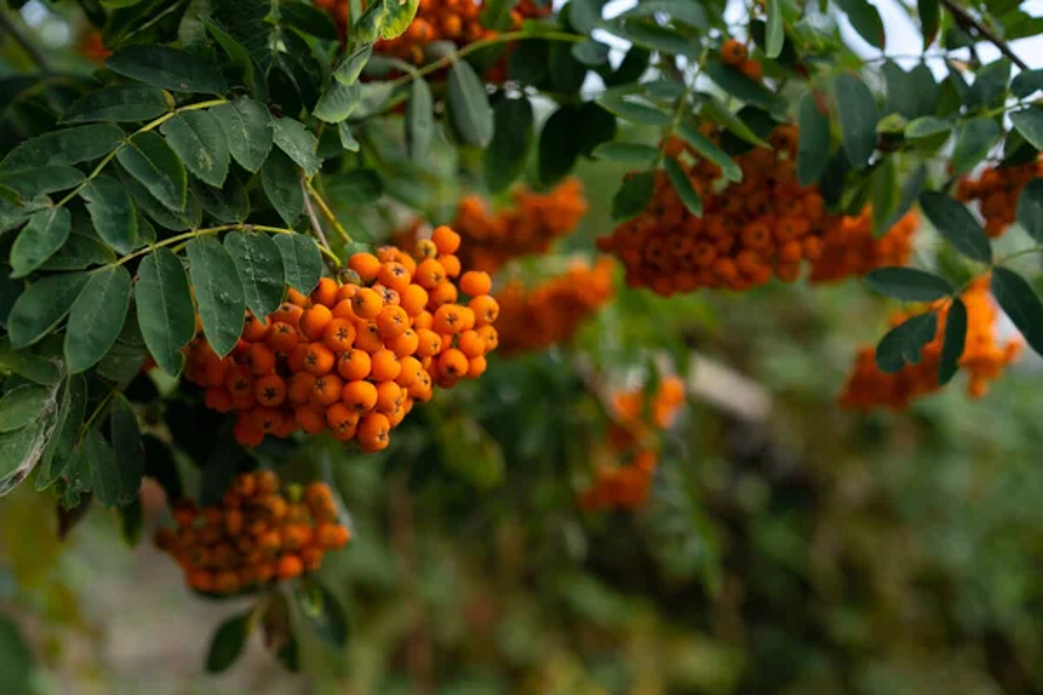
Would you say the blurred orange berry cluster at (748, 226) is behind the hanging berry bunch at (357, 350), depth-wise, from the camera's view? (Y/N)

Y.

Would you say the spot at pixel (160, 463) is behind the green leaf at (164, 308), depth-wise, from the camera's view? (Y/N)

Y.

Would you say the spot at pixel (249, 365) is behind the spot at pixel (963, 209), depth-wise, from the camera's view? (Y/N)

N.

